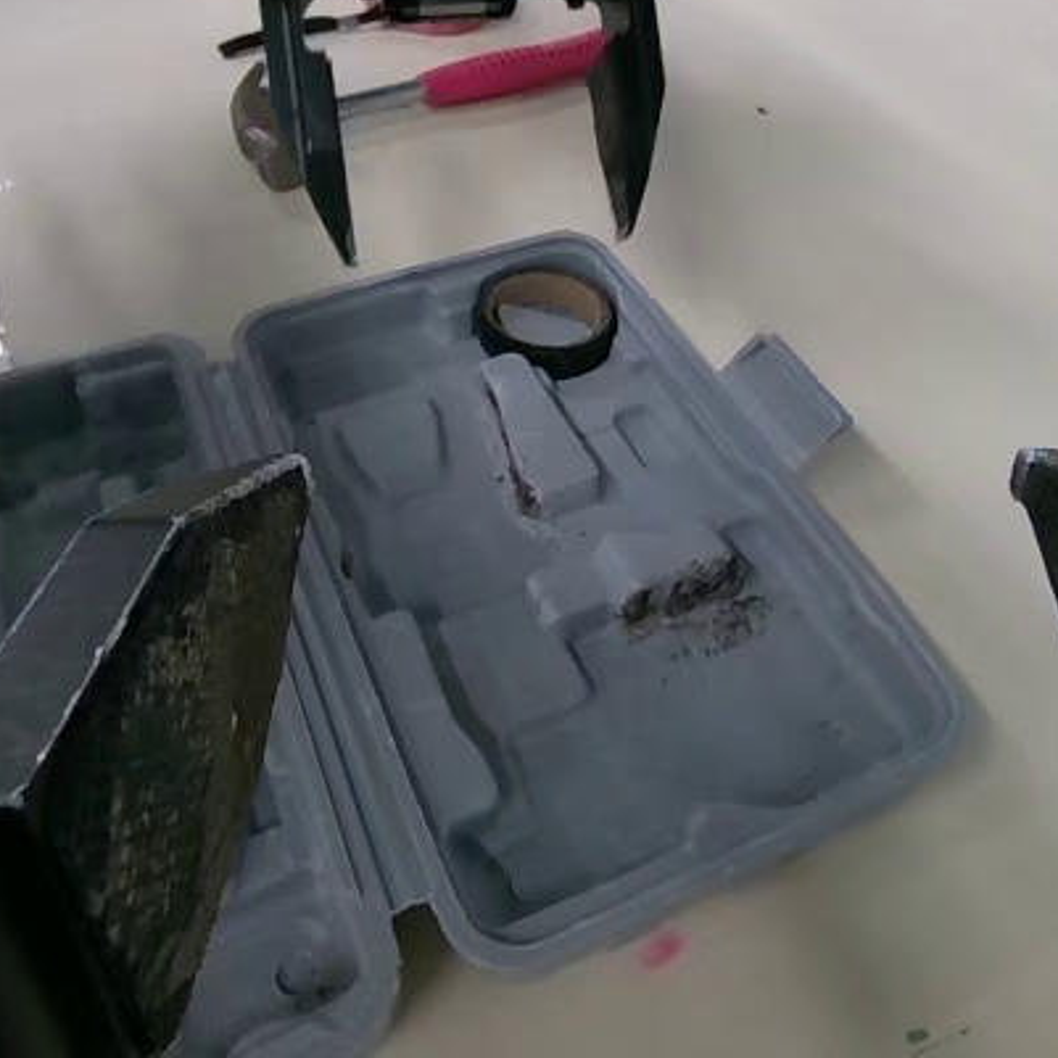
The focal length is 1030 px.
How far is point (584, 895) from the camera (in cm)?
19.4
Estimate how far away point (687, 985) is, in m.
0.20
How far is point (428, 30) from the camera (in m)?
0.46
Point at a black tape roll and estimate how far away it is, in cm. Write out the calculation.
Position in the image: (573, 294)
Edge pixels: (479, 297), (612, 341)
Size in the image = √((612 − 479)² + (341 − 297)²) = 140 px
Physical size ≈ 4.3 cm
Depth = focal length × physical size ÷ size in the image = 1030 × 4.3 ÷ 140 = 31.6 cm
